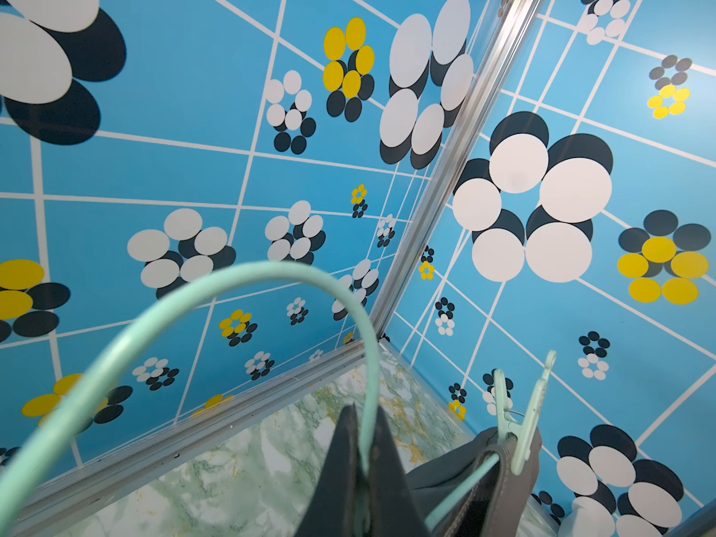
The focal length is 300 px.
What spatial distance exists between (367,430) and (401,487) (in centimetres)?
1.7

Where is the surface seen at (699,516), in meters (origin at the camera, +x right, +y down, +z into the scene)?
(0.298, 0.204, 0.276)

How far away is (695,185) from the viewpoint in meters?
0.380

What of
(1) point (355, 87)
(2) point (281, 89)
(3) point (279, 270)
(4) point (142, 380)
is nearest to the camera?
(3) point (279, 270)

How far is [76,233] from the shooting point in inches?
9.98

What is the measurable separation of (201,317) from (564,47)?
2.096ft

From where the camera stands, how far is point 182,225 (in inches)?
12.18

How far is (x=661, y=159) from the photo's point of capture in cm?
39.5

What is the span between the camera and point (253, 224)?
368 mm

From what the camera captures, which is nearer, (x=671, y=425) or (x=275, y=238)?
(x=275, y=238)

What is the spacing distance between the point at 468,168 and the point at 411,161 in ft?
0.419

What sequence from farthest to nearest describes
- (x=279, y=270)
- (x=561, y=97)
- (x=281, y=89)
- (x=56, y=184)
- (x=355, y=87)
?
1. (x=561, y=97)
2. (x=355, y=87)
3. (x=281, y=89)
4. (x=56, y=184)
5. (x=279, y=270)

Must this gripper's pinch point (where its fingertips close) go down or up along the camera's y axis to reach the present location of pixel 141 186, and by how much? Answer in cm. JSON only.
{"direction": "up", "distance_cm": 11.5}

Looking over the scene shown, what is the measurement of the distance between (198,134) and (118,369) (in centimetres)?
27.3

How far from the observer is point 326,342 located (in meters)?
0.652

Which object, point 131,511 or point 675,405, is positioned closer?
point 131,511

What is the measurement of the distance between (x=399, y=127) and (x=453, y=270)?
0.293 metres

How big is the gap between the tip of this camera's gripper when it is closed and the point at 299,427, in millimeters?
444

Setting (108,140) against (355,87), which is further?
(355,87)

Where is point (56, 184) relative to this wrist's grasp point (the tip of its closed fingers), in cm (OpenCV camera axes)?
(-23.2, -10.6, 12.9)

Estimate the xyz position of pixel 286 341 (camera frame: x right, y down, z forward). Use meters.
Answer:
(-0.130, 0.124, 0.555)

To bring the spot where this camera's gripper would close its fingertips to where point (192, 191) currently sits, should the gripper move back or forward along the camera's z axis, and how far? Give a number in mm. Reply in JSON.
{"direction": "forward", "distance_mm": 199}

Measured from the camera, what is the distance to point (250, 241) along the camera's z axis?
378 millimetres

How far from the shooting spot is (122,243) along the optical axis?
281 millimetres

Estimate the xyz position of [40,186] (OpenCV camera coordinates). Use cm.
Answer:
(-24.0, -5.8, 22.2)

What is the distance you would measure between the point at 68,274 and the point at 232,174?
0.547ft

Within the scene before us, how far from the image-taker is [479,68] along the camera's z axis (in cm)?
48.6
